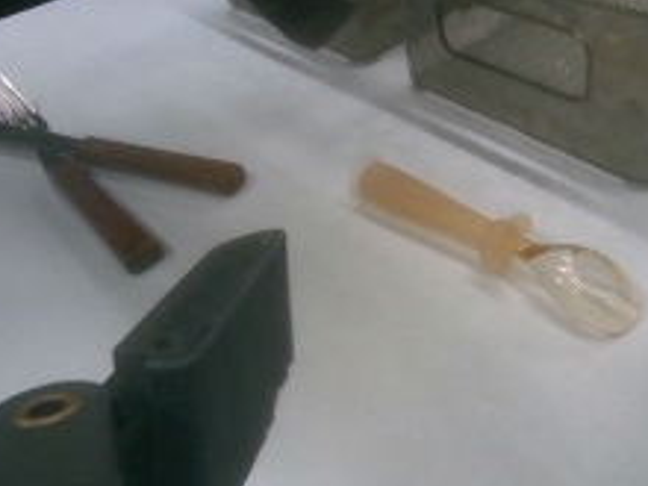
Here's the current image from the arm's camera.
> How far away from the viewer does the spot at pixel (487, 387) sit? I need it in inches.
8.0 in
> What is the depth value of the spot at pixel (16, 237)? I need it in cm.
31.8 cm
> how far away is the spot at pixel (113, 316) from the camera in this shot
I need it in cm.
26.7 cm
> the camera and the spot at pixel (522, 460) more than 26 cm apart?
no
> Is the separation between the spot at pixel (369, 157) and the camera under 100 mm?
no
